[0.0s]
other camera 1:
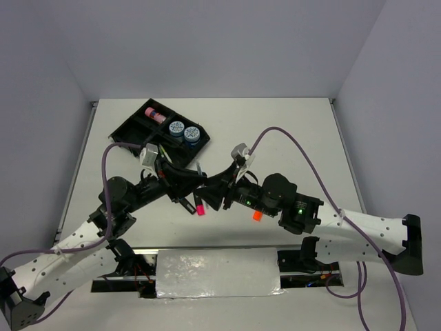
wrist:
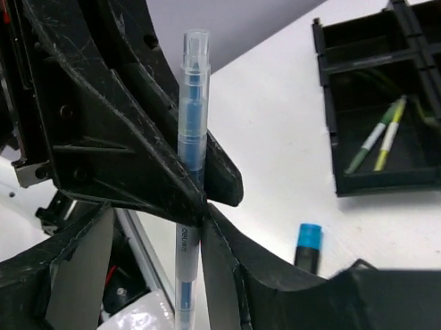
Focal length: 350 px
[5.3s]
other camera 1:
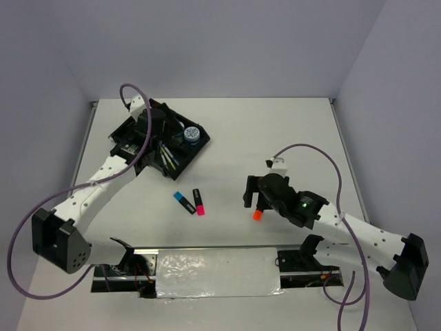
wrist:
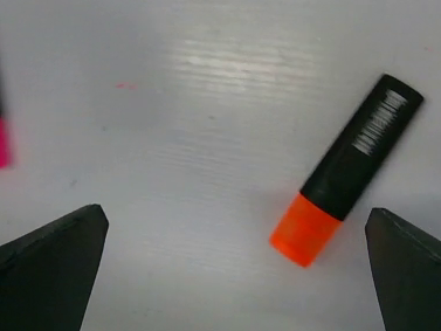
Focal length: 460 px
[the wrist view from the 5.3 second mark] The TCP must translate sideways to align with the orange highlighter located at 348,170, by 53 mm right.
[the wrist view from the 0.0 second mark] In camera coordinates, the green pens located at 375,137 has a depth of 473 mm.
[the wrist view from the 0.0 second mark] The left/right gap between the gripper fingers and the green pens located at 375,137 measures 286 mm right.
